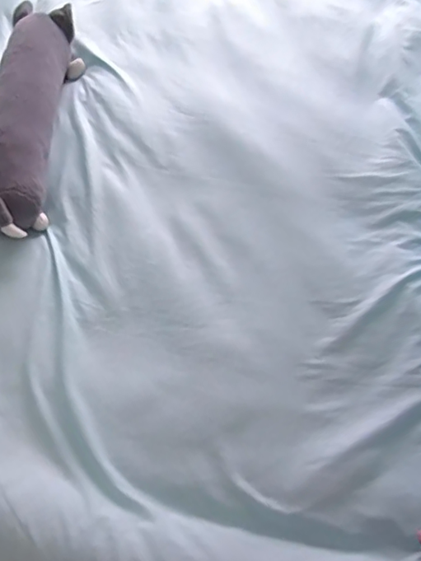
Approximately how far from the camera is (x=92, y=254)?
37.65 inches

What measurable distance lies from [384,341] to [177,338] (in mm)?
350

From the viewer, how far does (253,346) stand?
0.863 metres

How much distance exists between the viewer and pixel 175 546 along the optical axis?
2.278 ft

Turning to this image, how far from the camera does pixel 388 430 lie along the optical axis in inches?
31.44

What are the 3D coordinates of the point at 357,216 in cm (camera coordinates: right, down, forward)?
(29.0, -12.7, 101.1)

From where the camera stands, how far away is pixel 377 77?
121.6 cm

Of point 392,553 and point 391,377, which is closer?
point 392,553

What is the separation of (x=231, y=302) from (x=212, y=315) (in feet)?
0.141

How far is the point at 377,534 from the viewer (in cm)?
73.0

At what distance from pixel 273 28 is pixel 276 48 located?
7.6cm

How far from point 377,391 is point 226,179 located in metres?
0.504

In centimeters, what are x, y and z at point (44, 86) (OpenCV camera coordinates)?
(-35.7, -41.7, 108.8)

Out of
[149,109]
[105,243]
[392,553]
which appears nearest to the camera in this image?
[392,553]

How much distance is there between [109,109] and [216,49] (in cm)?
33.5

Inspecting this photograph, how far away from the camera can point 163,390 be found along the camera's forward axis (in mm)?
832

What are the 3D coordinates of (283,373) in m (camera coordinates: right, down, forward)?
(0.118, 0.152, 0.837)

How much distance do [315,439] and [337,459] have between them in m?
0.041

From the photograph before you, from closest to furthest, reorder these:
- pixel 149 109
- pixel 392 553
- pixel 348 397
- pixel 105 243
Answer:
pixel 392 553 → pixel 348 397 → pixel 105 243 → pixel 149 109

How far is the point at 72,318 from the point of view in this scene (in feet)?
2.915

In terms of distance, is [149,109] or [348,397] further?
[149,109]

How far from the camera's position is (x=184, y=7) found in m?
1.342

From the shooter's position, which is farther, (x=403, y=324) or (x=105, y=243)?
(x=105, y=243)
